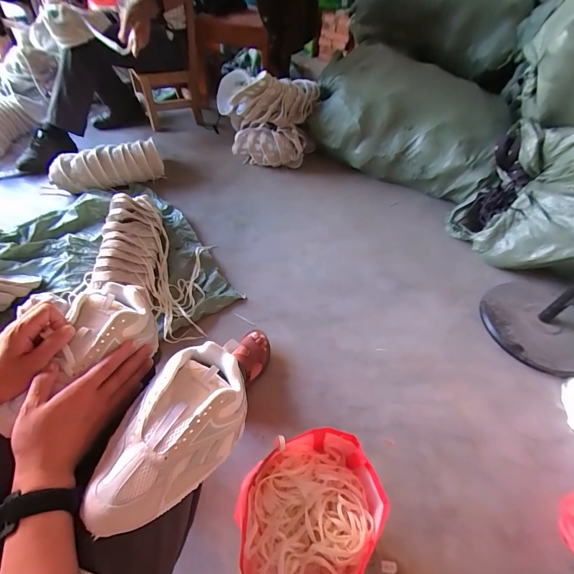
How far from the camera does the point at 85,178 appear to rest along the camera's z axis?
116.4 centimetres

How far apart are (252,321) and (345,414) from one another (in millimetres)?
402

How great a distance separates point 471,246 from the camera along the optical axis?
4.326 feet

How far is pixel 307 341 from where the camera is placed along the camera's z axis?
3.395 feet

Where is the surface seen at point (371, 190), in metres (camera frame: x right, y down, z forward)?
(0.398, -0.455, 1.487)

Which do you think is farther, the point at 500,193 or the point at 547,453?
the point at 500,193

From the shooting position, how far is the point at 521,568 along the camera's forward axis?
0.725 m

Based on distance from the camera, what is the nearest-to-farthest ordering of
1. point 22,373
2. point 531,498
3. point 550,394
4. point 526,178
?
1. point 22,373
2. point 531,498
3. point 550,394
4. point 526,178

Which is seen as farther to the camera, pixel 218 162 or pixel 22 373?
pixel 218 162

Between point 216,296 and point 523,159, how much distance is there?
1152 mm

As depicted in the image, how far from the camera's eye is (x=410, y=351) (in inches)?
40.18

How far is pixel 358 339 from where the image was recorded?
1037mm

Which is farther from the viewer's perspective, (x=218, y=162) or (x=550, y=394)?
(x=218, y=162)

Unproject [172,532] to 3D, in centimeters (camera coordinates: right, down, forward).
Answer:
(-13.1, 28.1, 36.1)

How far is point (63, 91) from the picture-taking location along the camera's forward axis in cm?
124.0

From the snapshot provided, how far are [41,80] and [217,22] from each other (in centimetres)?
78.1

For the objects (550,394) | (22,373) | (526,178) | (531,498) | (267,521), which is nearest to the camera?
(22,373)

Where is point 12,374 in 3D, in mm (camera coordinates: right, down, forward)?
(-329, 105, 377)

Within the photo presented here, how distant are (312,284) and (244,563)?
0.810 m

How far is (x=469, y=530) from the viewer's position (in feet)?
2.491

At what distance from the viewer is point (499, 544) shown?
2.454 feet

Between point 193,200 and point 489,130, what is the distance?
126.8cm

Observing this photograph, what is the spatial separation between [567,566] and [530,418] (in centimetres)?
33.7
